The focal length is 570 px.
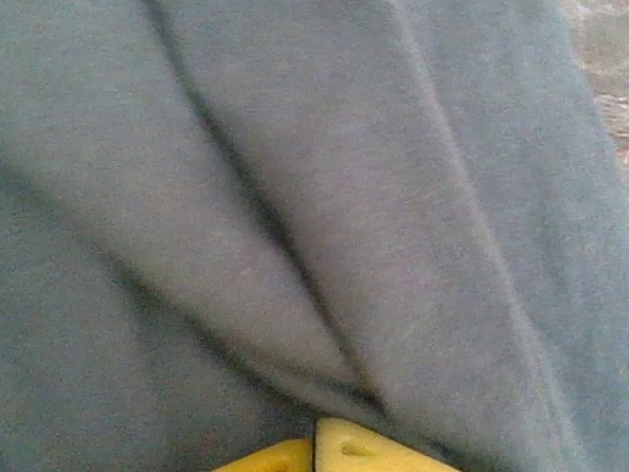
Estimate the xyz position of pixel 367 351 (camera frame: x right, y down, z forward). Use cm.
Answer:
(0.9, 2.0, 10.0)

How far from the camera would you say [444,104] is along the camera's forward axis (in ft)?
0.43

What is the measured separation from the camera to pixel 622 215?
5.60 inches

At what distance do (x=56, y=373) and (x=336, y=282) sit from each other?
0.161 feet

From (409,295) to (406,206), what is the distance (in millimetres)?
17

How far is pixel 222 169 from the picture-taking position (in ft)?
0.34

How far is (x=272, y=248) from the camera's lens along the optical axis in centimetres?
10.3

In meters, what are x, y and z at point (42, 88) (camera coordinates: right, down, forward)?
(-0.046, -0.025, 0.096)

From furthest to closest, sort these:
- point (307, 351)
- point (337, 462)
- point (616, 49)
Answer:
point (616, 49), point (307, 351), point (337, 462)

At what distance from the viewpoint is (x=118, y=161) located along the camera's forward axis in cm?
9.6

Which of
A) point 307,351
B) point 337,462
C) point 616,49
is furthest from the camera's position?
point 616,49

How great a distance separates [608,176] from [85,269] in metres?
0.12

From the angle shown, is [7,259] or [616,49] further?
[616,49]

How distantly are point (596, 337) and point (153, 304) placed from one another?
0.10m

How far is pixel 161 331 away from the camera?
0.10 metres

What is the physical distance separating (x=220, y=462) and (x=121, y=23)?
0.08 metres

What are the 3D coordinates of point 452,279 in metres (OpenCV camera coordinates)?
(0.026, 0.008, 0.108)

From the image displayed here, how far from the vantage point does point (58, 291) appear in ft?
0.31

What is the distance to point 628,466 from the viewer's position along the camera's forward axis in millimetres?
124

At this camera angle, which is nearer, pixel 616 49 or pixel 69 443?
pixel 69 443

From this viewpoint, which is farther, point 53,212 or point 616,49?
point 616,49

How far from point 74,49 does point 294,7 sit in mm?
42

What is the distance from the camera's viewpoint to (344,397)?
10.1 centimetres
